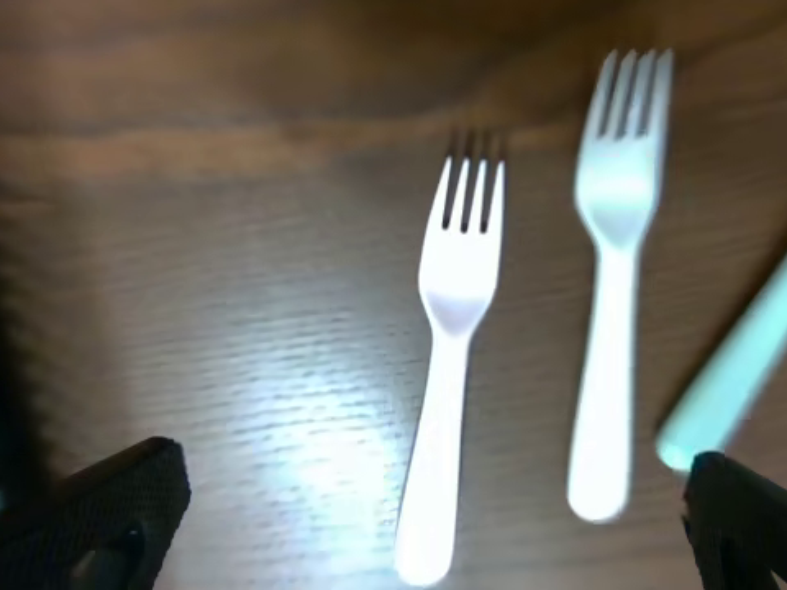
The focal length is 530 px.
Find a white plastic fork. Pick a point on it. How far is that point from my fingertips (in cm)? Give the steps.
Where the fingertips would meet: at (430, 488), depth ≈ 9.5 cm
White plastic fork: at (623, 136), depth ≈ 16.5 cm
Forward = object depth − fingertip depth = 16.5 − 9.5 = 7.0 cm
Right of the fingertips ≈ 6.0 cm
Down from the fingertips ≈ -8.3 cm
Total distance = √(forward² + right² + down²) = √(7.0² + 6.0² + (-8.3)²) = 12.4 cm
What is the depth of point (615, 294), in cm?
17.8
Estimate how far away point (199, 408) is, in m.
0.19
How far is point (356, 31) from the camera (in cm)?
15.8
